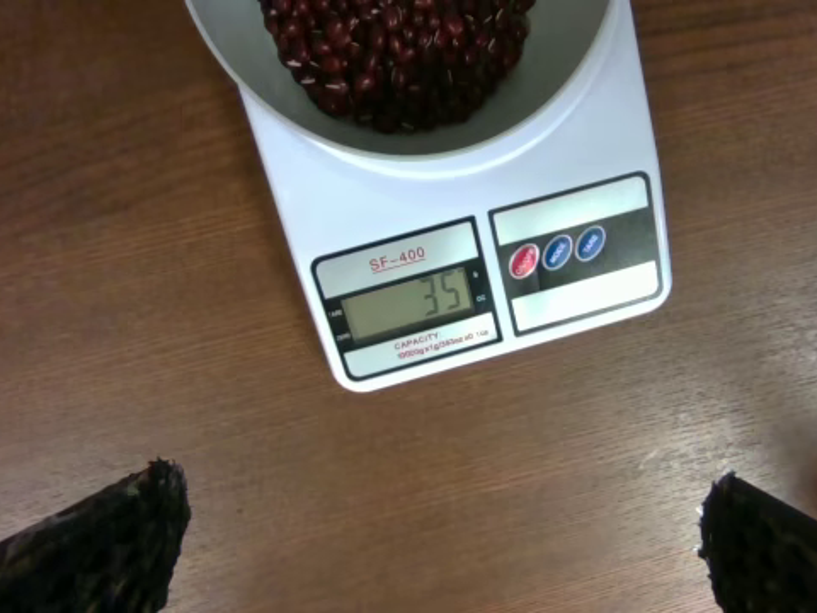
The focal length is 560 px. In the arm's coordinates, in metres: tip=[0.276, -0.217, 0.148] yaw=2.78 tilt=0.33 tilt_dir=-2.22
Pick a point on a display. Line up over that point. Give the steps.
Display: pixel (426, 298)
Spot straight below the gripper: (420, 340)
Error right in the image ≈ 0.003 m
Error up in the image ≈ 0.018 m
Image right, in the arm's axes = (cos(yaw), sin(yaw)) = (cos(2.78), sin(2.78)) = (-0.935, 0.354)
Image up, in the arm's axes = (-sin(yaw), cos(yaw)) = (-0.354, -0.935)
Move = error right × image right + error up × image up = 0.003 × (-0.935, 0.354) + 0.018 × (-0.354, -0.935) = (-0.009, -0.016) m
New position = tip + move = (0.276, -0.217) + (-0.009, -0.016) = (0.267, -0.233) m
Length of the move = √((-0.009)² + (-0.016)²) = 0.018 m
Lined up already (within 0.02 m)? 0.018 < 0.02, so yes
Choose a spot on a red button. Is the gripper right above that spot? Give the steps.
Red button: pixel (525, 261)
Spot straight below the gripper: (420, 340)
Error right in the image ≈ 0.043 m
Error up in the image ≈ 0.034 m
Image right, in the arm's axes = (cos(yaw), sin(yaw)) = (cos(2.78), sin(2.78)) = (-0.935, 0.354)
Image up, in the arm's axes = (-sin(yaw), cos(yaw)) = (-0.354, -0.935)
Move = error right × image right + error up × image up = 0.043 × (-0.935, 0.354) + 0.034 × (-0.354, -0.935) = (-0.052, -0.017) m
New position = tip + move = (0.276, -0.217) + (-0.052, -0.017) = (0.224, -0.234) m
Length of the move = √((-0.052)² + (-0.017)²) = 0.055 m
Lined up (within 0.02 m)? 0.055 ≥ 0.02, so no
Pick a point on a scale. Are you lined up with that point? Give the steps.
Scale: pixel (479, 252)
Spot straight below the gripper: (420, 340)
Error right in the image ≈ 0.023 m
Error up in the image ≈ 0.038 m
Image right, in the arm's axes = (cos(yaw), sin(yaw)) = (cos(2.78), sin(2.78)) = (-0.935, 0.354)
Image up, in the arm's axes = (-sin(yaw), cos(yaw)) = (-0.354, -0.935)
Move = error right × image right + error up × image up = 0.023 × (-0.935, 0.354) + 0.038 × (-0.354, -0.935) = (-0.035, -0.027) m
New position = tip + move = (0.276, -0.217) + (-0.035, -0.027) = (0.241, -0.244) m
Length of the move = √((-0.035)² + (-0.027)²) = 0.044 m
Lined up (within 0.02 m)? 0.044 ≥ 0.02, so no
